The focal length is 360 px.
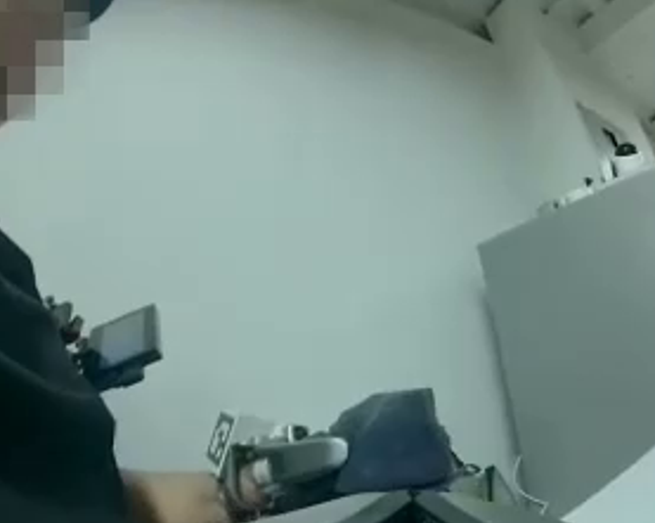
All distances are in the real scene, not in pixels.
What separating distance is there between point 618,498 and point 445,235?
0.858 meters

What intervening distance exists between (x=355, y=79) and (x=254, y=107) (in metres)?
0.374

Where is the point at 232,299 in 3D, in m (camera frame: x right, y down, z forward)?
(-0.203, 0.077, 0.784)

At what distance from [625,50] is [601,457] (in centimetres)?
255.1

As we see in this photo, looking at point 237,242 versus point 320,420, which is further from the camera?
point 237,242

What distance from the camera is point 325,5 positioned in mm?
1262

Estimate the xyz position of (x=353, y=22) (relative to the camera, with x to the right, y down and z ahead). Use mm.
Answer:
(57, -902, 1275)

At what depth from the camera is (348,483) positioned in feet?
0.757

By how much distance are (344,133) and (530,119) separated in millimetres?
913

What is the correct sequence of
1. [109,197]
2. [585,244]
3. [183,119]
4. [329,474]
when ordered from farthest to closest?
[183,119] > [109,197] > [585,244] > [329,474]

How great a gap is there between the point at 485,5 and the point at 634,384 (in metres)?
1.933

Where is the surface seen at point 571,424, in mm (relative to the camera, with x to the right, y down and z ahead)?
(521, 352, 607)

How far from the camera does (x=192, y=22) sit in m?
1.044

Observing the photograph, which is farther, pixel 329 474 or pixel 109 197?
pixel 109 197

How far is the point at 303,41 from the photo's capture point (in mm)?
1148

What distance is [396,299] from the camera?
898mm

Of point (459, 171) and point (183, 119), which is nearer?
point (183, 119)

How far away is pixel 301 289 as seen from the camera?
83.6 centimetres

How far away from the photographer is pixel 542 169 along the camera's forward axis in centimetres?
130.2

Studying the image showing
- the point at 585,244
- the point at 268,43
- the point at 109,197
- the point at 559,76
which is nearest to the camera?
the point at 585,244

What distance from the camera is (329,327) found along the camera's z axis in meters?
0.818

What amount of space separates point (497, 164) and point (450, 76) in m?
0.426

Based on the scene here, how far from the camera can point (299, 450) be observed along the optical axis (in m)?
0.262
